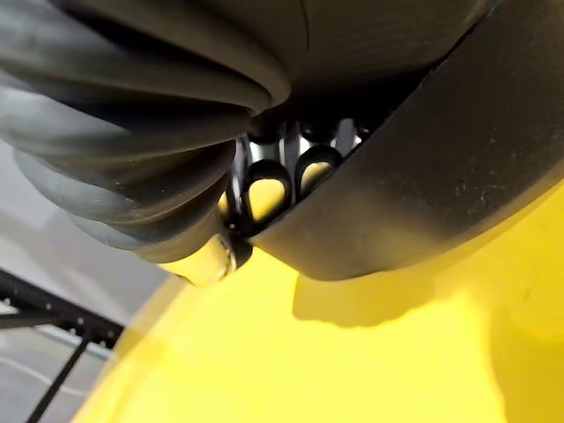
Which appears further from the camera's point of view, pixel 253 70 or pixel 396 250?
pixel 396 250

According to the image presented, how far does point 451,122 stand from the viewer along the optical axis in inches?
2.51

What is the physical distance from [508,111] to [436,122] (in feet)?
0.052

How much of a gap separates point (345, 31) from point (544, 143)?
0.058 meters

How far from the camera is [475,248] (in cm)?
9.2

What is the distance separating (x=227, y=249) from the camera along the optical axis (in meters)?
0.088

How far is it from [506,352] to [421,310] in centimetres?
2.4

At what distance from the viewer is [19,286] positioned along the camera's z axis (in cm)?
55.4

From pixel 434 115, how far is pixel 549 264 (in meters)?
0.056

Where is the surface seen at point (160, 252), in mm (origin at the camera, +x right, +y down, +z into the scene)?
(-30, 8, 70)

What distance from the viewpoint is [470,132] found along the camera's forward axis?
0.065 metres

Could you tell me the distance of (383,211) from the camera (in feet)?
0.259

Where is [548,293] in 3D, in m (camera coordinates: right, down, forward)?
(0.074, 0.019, 0.071)

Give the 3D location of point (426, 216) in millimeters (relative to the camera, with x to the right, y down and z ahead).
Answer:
(45, -2, 79)

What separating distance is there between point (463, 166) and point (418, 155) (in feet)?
0.042

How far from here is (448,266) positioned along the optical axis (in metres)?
0.094

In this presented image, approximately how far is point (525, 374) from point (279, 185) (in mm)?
80

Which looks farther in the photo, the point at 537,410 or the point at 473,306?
the point at 473,306

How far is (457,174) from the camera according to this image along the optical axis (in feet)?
0.234

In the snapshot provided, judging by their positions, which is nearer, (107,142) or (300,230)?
(107,142)

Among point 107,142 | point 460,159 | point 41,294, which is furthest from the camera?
point 41,294

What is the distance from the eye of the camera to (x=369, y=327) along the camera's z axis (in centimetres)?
9.8

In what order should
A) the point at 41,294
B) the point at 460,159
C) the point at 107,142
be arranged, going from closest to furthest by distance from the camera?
the point at 107,142 → the point at 460,159 → the point at 41,294
